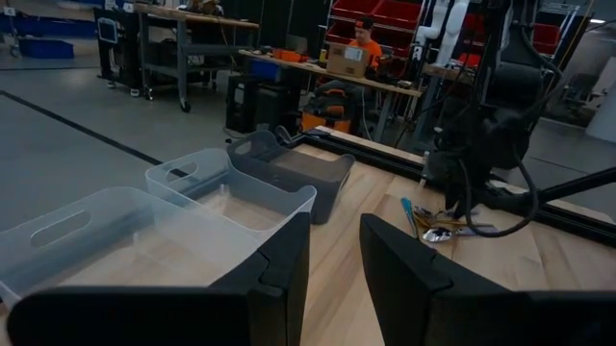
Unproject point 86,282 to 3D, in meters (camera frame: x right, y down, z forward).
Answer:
(-0.231, 0.110, 0.318)

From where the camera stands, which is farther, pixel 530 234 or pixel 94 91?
pixel 94 91

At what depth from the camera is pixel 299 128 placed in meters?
3.03

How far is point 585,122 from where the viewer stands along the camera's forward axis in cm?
454.5

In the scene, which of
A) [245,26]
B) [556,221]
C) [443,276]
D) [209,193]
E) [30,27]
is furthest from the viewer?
[30,27]

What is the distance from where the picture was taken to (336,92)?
9.235 feet

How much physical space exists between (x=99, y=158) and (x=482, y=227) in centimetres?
252.3

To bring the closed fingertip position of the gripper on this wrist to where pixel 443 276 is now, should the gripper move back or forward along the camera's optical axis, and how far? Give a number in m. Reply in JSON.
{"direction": "back", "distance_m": 0.046}

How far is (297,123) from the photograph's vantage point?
312.5 cm

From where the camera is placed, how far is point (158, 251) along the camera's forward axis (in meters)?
0.38

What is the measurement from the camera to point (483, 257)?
48.8 centimetres

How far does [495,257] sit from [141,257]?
1.675 ft

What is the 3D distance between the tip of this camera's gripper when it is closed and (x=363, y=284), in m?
0.31

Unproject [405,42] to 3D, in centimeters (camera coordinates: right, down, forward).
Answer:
(113.9, -159.1, 369.7)

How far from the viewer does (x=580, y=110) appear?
179.99 inches

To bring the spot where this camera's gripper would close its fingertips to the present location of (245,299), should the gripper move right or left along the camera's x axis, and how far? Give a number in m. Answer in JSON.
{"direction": "left", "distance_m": 0.017}

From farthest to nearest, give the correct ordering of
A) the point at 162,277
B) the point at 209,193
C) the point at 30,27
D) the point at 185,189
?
1. the point at 30,27
2. the point at 209,193
3. the point at 185,189
4. the point at 162,277

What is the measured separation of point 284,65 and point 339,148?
2.43 metres

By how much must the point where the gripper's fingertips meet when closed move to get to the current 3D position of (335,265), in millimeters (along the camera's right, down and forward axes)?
(23, 100, 302)

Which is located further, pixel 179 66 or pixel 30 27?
pixel 30 27

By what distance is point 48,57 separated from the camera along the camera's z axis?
442.8 cm

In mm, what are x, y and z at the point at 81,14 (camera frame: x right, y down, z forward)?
(-3478, -2453, 4687)

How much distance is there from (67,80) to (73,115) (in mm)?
1352

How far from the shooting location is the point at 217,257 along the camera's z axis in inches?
14.72

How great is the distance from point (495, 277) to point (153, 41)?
13.569 ft

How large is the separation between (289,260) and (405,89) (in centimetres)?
272.1
